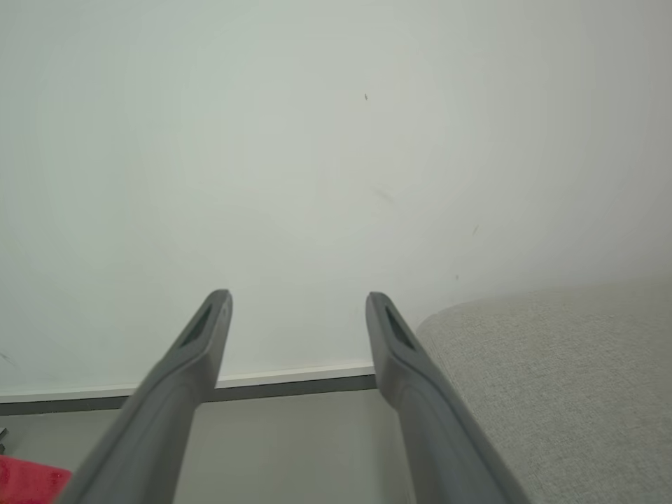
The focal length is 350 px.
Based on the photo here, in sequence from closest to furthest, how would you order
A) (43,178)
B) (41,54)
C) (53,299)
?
1. (41,54)
2. (43,178)
3. (53,299)

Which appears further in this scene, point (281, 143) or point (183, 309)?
point (183, 309)

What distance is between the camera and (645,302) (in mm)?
346

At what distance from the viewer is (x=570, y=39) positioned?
53.7 cm

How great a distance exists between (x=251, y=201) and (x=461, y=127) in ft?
1.197

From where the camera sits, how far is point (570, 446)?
0.235 m

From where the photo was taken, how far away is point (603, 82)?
56.1 centimetres

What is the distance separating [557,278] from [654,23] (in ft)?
1.370

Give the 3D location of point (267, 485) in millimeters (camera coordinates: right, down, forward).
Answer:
(-119, 413, 561)

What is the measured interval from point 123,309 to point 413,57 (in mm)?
697

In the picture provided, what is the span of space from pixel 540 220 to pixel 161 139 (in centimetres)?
67.0

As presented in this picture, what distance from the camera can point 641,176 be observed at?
24.31 inches

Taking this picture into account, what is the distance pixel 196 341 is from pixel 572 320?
37.9 cm

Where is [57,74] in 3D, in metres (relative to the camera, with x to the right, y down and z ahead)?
(-0.442, -0.285, 0.511)

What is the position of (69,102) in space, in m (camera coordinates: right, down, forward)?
(-0.433, -0.246, 0.527)

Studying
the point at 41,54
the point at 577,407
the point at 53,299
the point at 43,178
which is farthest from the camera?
the point at 53,299

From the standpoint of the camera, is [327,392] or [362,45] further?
[327,392]

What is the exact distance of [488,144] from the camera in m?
0.589

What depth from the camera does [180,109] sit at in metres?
0.543

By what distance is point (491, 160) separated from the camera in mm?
599

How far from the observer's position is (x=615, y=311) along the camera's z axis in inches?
13.66
